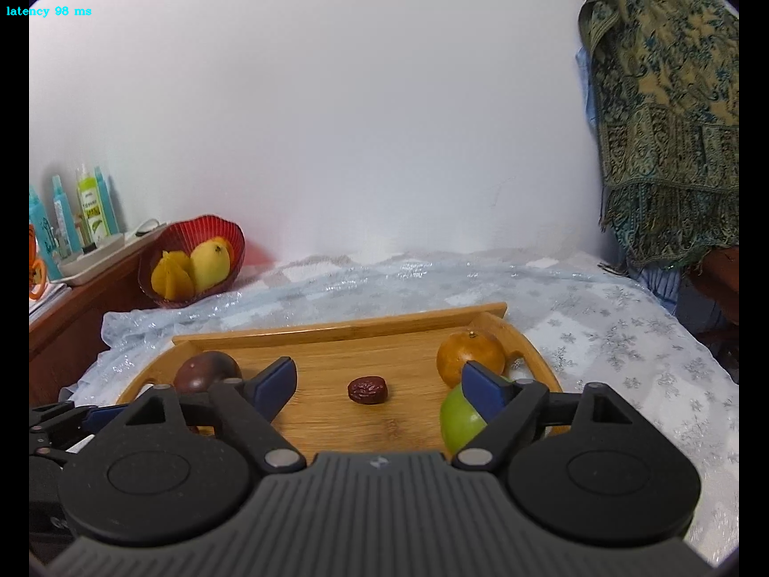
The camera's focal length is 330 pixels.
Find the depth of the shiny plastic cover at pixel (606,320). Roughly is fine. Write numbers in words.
Thirteen inches.
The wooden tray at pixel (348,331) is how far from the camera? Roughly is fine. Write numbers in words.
Thirteen inches.
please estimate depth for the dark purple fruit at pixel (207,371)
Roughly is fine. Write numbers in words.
Nine inches.
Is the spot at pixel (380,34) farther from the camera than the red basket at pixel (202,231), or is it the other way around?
The red basket at pixel (202,231).
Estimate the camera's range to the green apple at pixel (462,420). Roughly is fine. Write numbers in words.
Seven inches.
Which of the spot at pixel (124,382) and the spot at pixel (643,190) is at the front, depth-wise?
The spot at pixel (124,382).
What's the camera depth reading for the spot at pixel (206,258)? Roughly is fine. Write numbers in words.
Nineteen inches.
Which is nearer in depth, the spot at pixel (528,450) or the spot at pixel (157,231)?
The spot at pixel (528,450).
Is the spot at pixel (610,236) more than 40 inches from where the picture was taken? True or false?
False.
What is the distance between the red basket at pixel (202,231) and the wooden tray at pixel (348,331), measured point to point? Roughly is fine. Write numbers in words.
Eighteen inches.
